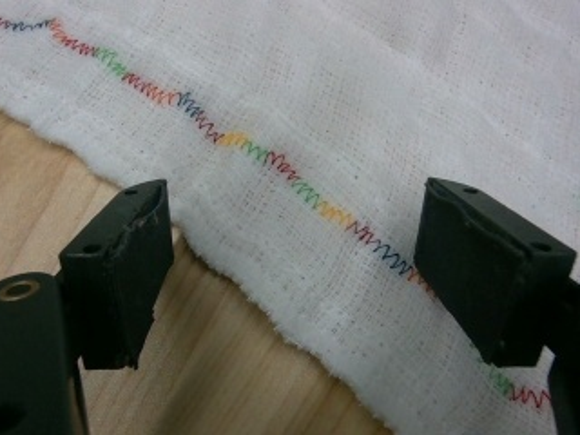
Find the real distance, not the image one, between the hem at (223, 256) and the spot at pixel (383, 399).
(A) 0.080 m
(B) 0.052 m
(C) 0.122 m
(B)
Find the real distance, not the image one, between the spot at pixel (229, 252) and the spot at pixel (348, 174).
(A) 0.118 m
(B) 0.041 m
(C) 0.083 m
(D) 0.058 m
(B)
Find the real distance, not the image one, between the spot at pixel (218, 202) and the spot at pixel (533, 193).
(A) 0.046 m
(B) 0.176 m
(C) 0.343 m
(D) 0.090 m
(D)
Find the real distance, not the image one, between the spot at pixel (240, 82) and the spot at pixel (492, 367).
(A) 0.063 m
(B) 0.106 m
(B)
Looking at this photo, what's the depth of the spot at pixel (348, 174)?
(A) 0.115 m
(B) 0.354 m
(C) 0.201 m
(A)
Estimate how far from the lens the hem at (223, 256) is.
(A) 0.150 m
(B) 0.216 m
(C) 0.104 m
(C)
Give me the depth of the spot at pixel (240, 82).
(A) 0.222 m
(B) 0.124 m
(B)
